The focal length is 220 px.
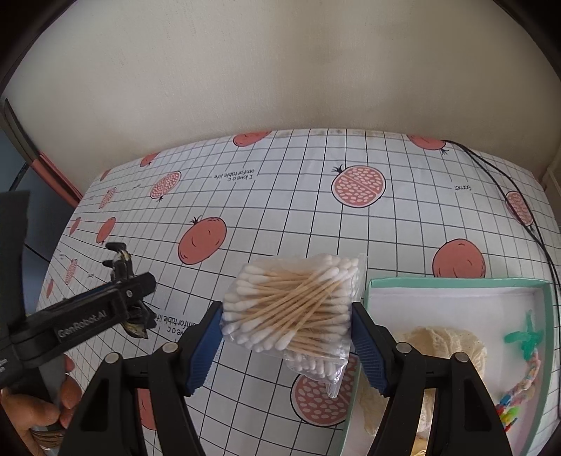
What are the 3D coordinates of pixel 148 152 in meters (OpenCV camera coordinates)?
(-0.351, -0.253, 0.442)

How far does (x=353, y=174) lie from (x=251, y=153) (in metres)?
0.164

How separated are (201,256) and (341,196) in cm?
17.6

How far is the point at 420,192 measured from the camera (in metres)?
0.214

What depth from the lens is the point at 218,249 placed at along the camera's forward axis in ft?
0.787

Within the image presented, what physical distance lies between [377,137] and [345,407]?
13.28 inches

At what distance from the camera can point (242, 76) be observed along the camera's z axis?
26.6 centimetres

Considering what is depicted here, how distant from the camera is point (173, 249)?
25.7 cm

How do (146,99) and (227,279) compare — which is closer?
(227,279)

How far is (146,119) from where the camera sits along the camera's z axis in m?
0.348

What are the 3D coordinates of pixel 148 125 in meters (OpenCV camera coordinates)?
(-0.310, -0.286, 0.362)

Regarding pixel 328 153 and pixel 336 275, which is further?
pixel 328 153

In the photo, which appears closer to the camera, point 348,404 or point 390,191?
point 348,404

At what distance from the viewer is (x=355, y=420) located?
113 mm

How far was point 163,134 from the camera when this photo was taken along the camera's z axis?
1.270 ft

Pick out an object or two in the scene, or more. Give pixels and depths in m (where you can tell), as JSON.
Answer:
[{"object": "mint-green box", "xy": [455, 284], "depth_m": 0.144}, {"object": "coloured bead chain", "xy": [522, 382]}]

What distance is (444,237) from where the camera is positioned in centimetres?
18.3

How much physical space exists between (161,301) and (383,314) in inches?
9.30
